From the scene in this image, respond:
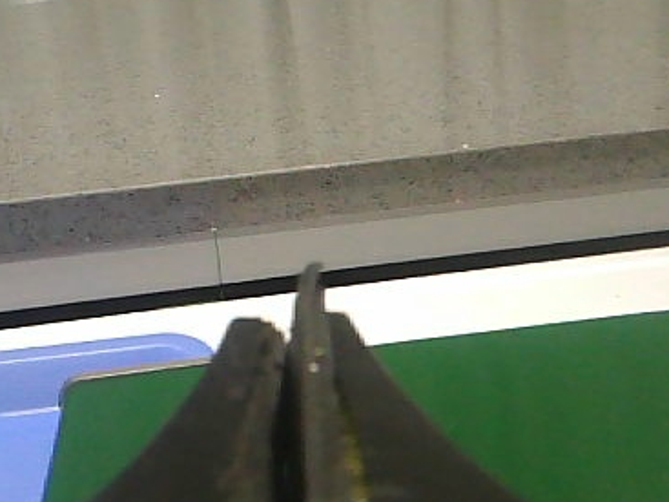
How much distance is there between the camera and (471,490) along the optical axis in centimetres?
7.4

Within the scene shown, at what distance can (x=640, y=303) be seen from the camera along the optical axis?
23.87 inches

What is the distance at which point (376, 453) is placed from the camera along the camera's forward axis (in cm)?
8.0

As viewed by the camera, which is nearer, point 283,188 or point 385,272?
point 283,188

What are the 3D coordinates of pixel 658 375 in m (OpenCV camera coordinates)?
(0.148, 0.056, 0.429)

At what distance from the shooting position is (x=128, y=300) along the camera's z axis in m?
0.635

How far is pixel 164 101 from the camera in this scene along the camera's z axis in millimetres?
750

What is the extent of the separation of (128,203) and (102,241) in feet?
0.111

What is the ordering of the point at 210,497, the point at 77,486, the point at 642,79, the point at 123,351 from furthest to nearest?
the point at 642,79 > the point at 123,351 > the point at 77,486 > the point at 210,497

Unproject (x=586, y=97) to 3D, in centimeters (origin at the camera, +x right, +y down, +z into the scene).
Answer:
(19.3, -11.8, 69.1)

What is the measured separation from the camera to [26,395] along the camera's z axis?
531mm

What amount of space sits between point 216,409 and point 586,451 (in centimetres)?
32.7

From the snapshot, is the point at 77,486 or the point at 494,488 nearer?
the point at 494,488

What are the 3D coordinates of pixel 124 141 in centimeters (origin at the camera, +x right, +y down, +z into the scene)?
(-15.8, -8.2, 66.4)

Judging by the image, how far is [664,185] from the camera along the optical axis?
0.642 meters

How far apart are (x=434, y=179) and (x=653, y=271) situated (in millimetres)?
166

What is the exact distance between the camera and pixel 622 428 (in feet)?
1.311

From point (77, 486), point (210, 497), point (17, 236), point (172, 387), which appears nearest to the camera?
point (210, 497)

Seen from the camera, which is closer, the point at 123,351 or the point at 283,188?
the point at 123,351

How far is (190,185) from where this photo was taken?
1.938 ft

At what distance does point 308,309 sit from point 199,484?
1.55 inches

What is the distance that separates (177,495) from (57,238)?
0.551 meters

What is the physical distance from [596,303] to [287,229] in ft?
0.695
